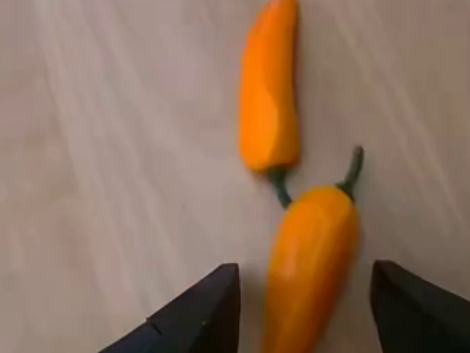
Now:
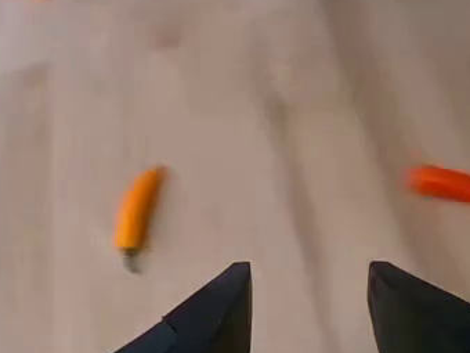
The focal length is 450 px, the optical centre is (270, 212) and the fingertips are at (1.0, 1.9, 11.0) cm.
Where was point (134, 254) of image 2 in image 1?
[284, 177]
